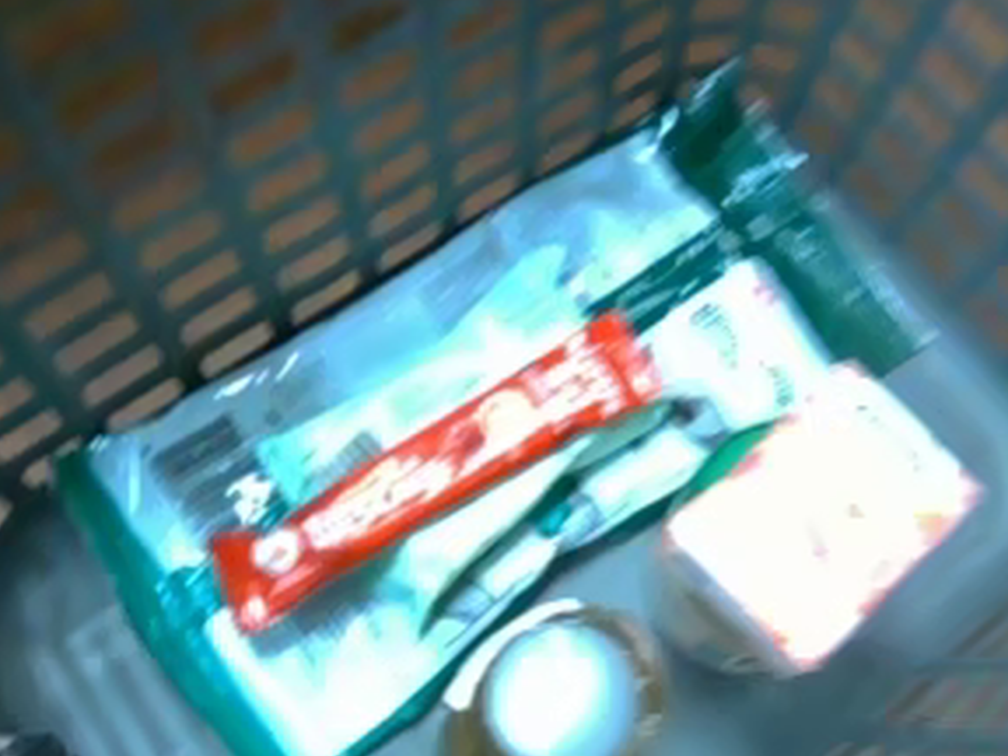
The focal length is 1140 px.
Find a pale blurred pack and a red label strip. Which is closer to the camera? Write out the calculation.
Pale blurred pack: at (834, 519), depth ≈ 30.4 cm
Red label strip: at (432, 477), depth ≈ 36.3 cm
Comparison: 30.4 < 36.3
Closer: pale blurred pack
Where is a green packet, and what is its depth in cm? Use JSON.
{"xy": [533, 320], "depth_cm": 39.4}
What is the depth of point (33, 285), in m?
0.298
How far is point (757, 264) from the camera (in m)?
0.439
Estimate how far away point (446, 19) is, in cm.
32.2
